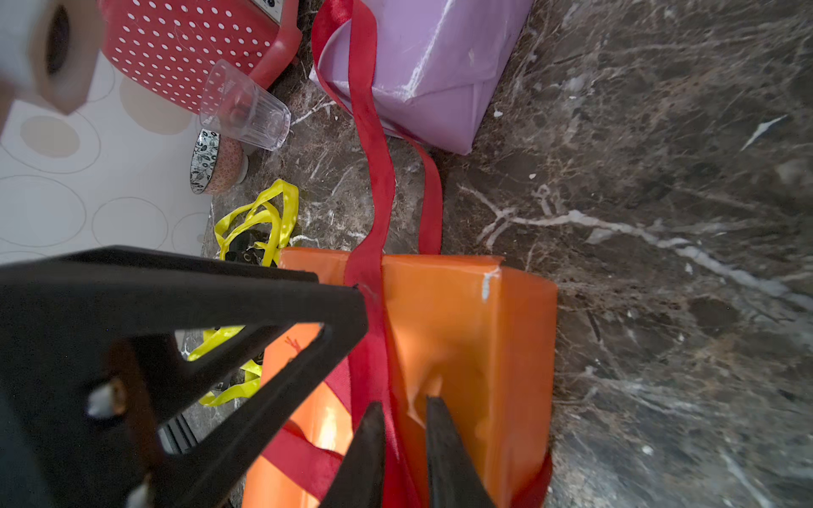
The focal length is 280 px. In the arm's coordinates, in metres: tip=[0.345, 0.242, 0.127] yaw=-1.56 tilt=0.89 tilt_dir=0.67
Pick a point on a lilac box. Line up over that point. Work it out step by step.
Lilac box: at (431, 66)
Where the gripper would land: (422, 407)
Gap right in the picture ≈ -0.014 m (as if seen from straight overhead; perspective puts the point's pixel right of the landing spot)
Gap up in the picture ≈ 0.164 m
Picture right, in the arm's axes = (cos(yaw), sin(yaw)) = (cos(-1.56), sin(-1.56)) = (0.011, -1.000)
Picture up, in the arm's axes = (-sin(yaw), cos(yaw)) = (1.000, 0.011)
Move = gap right × picture right + gap up × picture up = -0.014 × (0.011, -1.000) + 0.164 × (1.000, 0.011) = (0.164, 0.016) m
Goal = tip + move = (0.345, 0.242) + (0.164, 0.016) = (0.509, 0.258) m
Distance to move = √(0.164² + 0.016²) = 0.165 m
Lined up before moving (within 0.02 m)? 0.165 ≥ 0.02, so no
